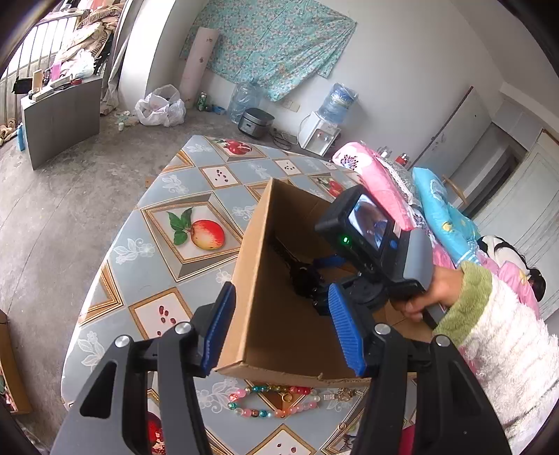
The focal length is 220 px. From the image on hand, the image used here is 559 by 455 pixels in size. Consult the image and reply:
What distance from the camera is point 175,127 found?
1.305 meters

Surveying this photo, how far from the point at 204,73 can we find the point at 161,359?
2.196 meters

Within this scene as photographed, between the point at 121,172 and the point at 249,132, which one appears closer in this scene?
the point at 121,172

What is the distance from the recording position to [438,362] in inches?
1.96

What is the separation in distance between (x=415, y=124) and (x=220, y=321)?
270.6cm

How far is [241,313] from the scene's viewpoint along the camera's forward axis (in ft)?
0.504

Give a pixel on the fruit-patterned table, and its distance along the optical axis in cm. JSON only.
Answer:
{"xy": [168, 196], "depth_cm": 31.0}

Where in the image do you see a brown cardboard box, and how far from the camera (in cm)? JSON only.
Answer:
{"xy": [280, 333], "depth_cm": 25.5}

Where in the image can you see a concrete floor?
(70, 210)

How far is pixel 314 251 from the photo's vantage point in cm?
35.8

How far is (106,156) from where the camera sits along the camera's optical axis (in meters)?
0.862

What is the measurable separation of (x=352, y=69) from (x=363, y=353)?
2277mm

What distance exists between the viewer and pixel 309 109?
1872 millimetres

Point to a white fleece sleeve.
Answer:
(496, 343)

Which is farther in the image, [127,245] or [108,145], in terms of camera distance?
[108,145]

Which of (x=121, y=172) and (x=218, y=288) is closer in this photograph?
(x=218, y=288)

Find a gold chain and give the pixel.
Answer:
(344, 394)

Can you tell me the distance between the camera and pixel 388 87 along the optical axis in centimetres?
159.5

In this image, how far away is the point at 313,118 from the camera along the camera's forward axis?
184.3 centimetres

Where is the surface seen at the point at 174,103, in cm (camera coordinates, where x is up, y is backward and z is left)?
(99.4, -124.8, 79.4)

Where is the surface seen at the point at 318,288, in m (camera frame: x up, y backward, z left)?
(-0.072, -0.285, -0.052)

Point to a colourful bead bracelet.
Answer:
[276,403]

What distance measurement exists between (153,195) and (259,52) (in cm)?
191.0
